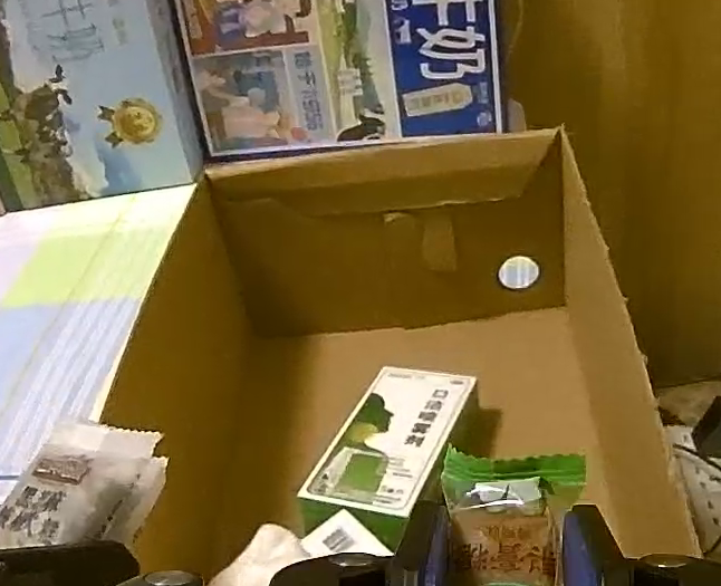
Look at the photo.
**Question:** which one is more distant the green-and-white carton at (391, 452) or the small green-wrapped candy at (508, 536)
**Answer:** the green-and-white carton

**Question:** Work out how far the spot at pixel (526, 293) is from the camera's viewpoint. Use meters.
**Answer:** 0.527 m

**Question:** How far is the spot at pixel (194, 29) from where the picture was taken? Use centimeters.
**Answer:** 70.3 cm

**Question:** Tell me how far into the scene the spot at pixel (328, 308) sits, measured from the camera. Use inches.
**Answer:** 21.3 in

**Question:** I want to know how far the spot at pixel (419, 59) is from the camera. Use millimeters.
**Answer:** 690 mm

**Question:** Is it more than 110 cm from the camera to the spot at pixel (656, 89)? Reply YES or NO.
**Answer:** NO

